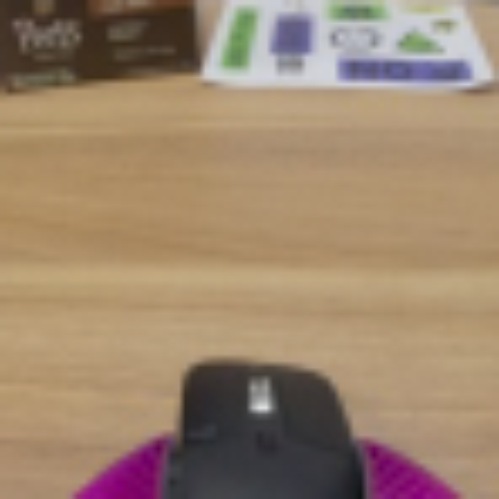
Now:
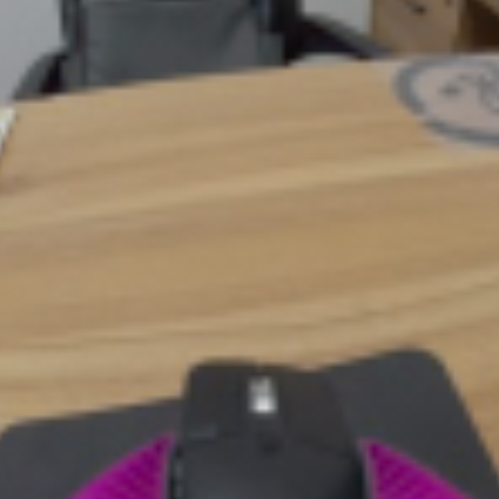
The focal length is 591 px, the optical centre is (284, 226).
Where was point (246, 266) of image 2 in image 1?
out of view
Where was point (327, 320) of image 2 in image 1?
out of view
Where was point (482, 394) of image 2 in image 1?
out of view
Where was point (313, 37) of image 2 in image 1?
out of view
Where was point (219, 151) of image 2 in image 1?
out of view
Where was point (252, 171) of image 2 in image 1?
out of view
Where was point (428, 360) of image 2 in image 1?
out of view
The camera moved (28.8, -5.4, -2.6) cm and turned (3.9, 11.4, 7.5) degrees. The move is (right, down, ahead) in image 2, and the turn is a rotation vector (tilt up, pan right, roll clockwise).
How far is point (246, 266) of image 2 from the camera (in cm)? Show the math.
Same point in image 1: out of view, so can't triangulate
Estimated depth ≈ 38.1 cm
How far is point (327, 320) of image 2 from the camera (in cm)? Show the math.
Same point in image 1: out of view, so can't triangulate
Estimated depth ≈ 34.9 cm
